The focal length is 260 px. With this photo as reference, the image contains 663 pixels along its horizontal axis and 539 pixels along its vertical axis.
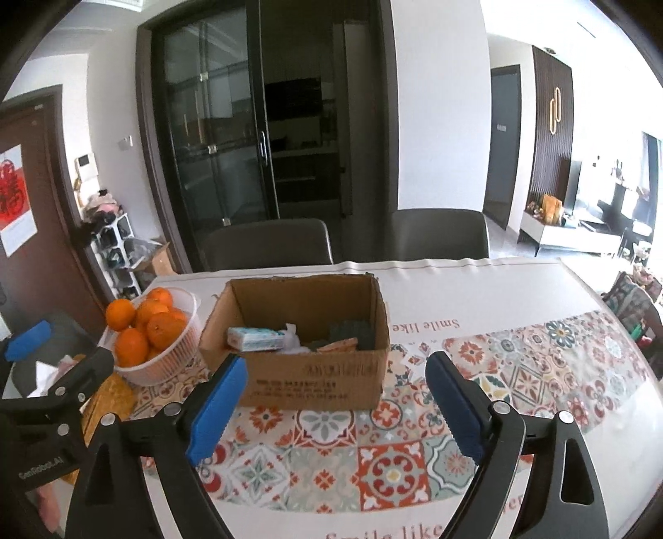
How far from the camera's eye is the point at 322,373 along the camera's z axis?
290 millimetres

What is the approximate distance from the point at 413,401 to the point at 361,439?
0.102m

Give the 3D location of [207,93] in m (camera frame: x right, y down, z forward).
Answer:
(-0.766, -1.149, 1.066)

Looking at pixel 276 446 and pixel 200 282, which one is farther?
pixel 200 282

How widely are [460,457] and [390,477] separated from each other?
4.13 inches

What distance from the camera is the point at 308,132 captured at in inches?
110.37

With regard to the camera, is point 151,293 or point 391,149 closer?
point 151,293

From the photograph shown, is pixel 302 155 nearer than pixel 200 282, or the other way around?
pixel 200 282

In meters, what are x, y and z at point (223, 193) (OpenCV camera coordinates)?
(-0.723, -0.598, 1.464)

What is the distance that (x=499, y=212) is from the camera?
2.642 metres

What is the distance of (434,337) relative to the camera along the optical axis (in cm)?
46.5

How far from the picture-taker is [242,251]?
70.7cm

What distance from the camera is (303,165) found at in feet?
9.790

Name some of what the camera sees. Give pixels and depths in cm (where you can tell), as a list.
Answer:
- open cardboard box [314,372]: 28.9 cm
- yellow mat [108,398]
- white ribbed bowl [165,364]: 37.5 cm
- dark green knitted cloth [349,332]: 41.4 cm

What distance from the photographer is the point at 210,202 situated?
1491 millimetres

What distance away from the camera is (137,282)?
4.875 feet

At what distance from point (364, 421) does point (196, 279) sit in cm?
61.9

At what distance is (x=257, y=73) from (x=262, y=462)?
1657 millimetres
